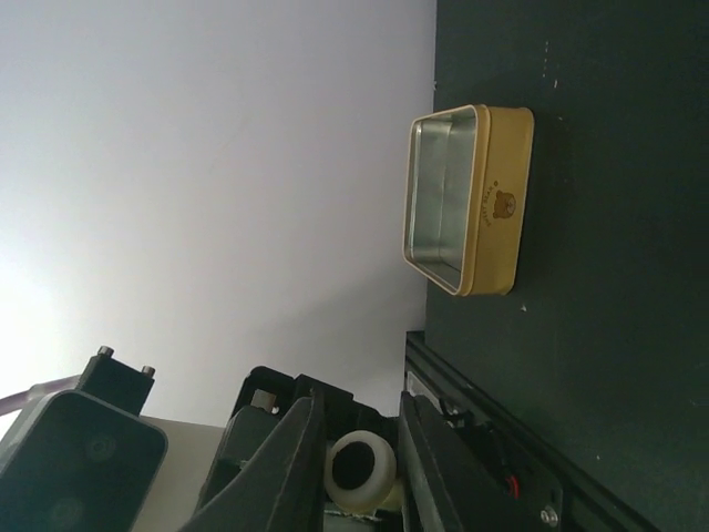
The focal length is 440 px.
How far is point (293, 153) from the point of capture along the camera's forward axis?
0.659 metres

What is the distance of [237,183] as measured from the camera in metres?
0.650

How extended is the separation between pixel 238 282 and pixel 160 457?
0.538m

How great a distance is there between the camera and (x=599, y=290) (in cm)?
31.7

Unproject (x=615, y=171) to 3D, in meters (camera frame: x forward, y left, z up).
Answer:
(0.302, -0.187, 0.068)

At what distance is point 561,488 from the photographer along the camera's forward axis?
34.4cm

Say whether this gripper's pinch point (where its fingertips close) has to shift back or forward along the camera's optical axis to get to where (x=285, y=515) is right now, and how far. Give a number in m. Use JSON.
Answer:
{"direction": "back", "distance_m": 0.040}

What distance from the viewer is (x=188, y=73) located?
617 mm

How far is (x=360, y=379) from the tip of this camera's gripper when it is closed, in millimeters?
659

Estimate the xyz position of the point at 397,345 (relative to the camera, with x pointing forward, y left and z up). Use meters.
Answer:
(0.738, -0.080, -0.132)

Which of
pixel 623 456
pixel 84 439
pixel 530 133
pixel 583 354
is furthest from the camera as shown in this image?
pixel 530 133

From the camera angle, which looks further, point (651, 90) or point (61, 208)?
point (61, 208)

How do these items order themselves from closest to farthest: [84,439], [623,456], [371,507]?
[371,507] < [84,439] < [623,456]

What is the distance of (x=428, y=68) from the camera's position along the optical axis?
680 millimetres

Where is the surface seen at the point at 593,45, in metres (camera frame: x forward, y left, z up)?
(0.321, -0.182, 0.166)

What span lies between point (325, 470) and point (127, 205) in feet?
2.076

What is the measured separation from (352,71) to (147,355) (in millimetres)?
536

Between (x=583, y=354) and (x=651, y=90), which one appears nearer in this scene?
(x=651, y=90)

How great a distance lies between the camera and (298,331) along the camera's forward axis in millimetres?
702

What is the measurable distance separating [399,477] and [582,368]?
0.977 ft

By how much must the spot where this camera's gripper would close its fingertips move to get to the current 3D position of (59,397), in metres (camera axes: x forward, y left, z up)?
(0.034, 0.091, -0.006)

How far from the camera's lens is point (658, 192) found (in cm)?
26.9

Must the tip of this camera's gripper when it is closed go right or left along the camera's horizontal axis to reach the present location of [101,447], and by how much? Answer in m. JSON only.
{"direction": "left", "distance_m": 0.081}

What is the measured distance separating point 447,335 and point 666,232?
1.140 ft

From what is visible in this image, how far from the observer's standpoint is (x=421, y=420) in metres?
0.076

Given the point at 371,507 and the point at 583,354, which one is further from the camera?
the point at 583,354

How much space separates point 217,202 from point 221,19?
0.857 feet
